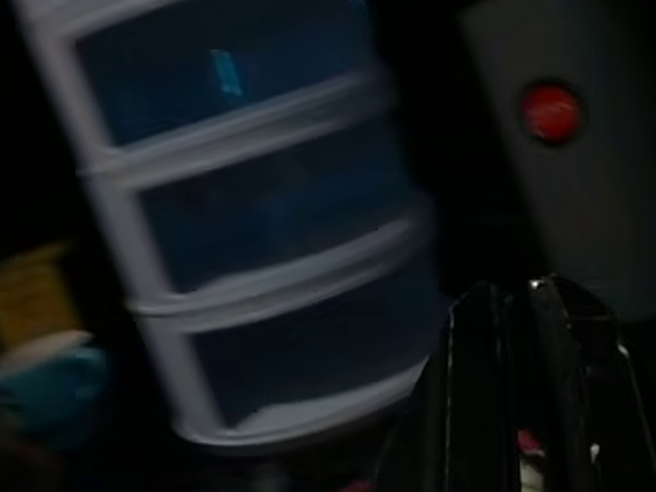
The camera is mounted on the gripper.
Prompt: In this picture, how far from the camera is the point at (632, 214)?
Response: approx. 50.6 centimetres

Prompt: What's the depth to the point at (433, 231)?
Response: approx. 56.7 centimetres

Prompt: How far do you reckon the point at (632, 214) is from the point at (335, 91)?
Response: approx. 21.7 centimetres

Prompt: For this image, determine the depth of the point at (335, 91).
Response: approx. 52.0 centimetres

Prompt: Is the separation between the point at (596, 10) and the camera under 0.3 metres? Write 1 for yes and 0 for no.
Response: 0

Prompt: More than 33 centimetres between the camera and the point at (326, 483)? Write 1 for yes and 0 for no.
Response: 1

